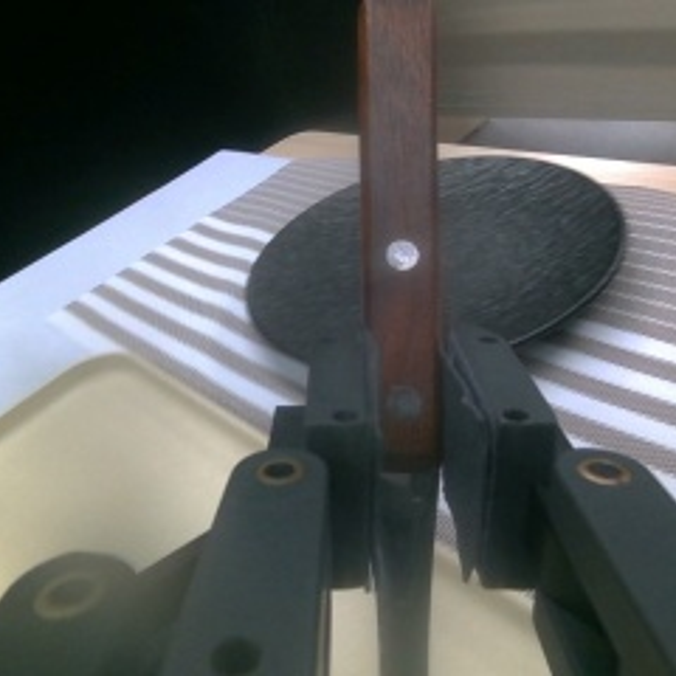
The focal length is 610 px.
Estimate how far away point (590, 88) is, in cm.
140.0
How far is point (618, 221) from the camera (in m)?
0.304
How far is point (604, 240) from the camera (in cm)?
30.2
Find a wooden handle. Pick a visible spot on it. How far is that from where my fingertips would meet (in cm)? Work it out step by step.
Where the fingertips would meet: pixel (396, 373), depth ≈ 11.2 cm
Wooden handle: pixel (395, 80), depth ≈ 9.7 cm
Ahead = object depth - fingertip depth = 9.7 - 11.2 = -1.5 cm
Right of the fingertips ≈ -0.1 cm
Down from the fingertips ≈ -4.7 cm
Straight-line distance = sqrt(ahead^2 + right^2 + down^2) = sqrt((-1.5)^2 + (-0.1)^2 + (-4.7)^2) = 4.9 cm
